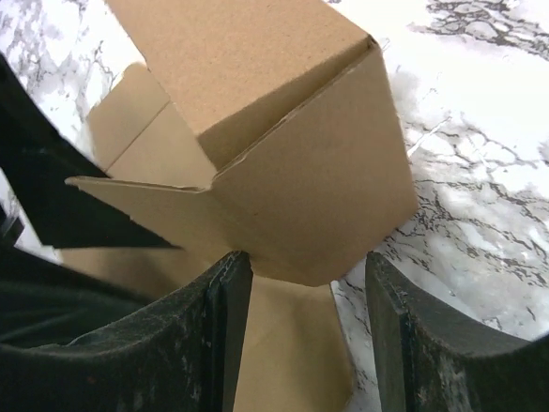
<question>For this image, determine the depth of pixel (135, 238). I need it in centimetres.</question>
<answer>~22.3 centimeters.</answer>
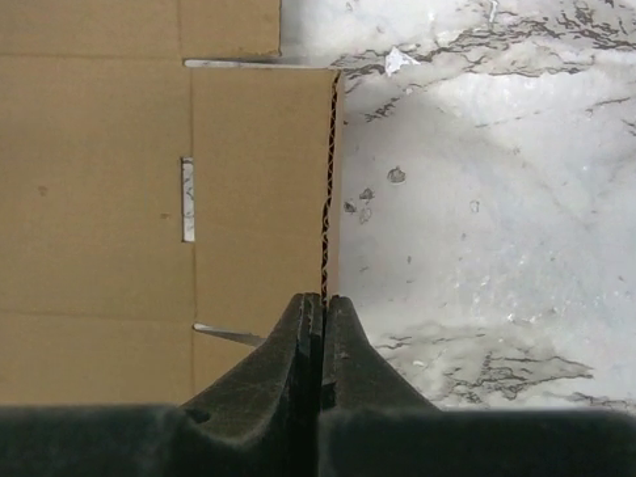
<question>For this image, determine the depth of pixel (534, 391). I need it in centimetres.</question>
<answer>~20.4 centimeters.</answer>
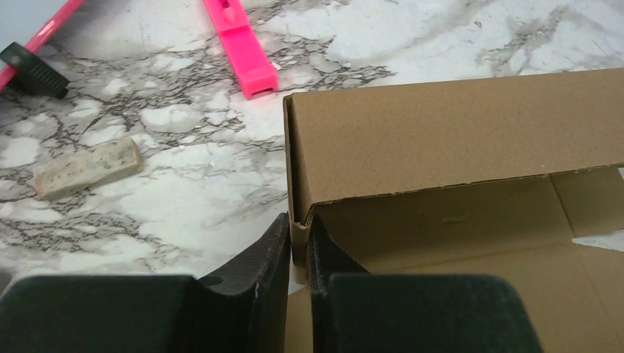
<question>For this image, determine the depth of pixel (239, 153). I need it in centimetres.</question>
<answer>~20.6 centimeters.</answer>
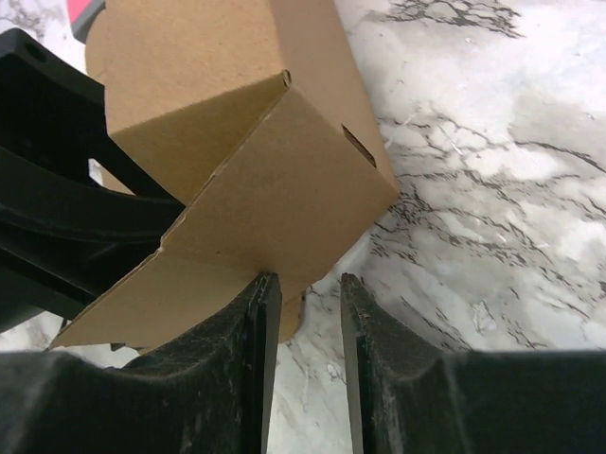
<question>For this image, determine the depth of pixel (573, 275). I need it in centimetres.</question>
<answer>~14.2 centimeters.</answer>
